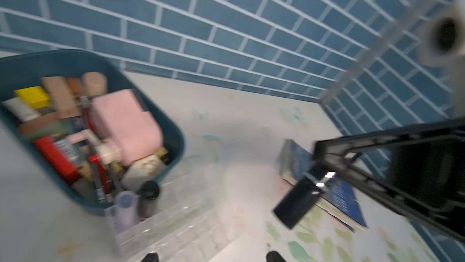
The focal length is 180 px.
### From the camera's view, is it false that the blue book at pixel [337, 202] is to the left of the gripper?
yes

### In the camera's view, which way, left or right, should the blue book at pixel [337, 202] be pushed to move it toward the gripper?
left

